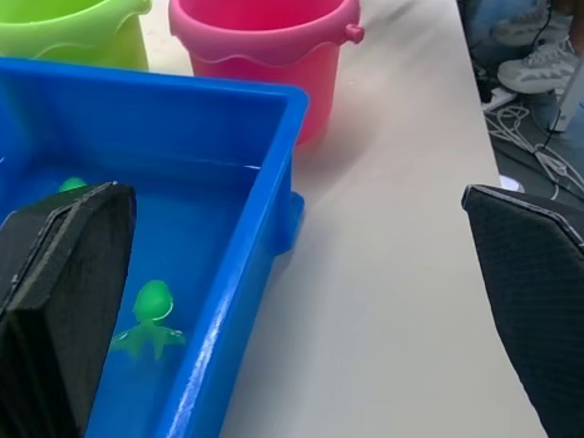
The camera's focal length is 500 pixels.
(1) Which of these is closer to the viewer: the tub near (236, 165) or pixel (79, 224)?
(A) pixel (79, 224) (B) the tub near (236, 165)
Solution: A
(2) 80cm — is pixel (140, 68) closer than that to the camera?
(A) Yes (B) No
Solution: A
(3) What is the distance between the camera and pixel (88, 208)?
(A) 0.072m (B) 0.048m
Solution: A
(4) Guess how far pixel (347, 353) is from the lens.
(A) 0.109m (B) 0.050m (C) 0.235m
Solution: C
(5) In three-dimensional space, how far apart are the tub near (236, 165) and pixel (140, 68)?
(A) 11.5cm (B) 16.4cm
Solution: A
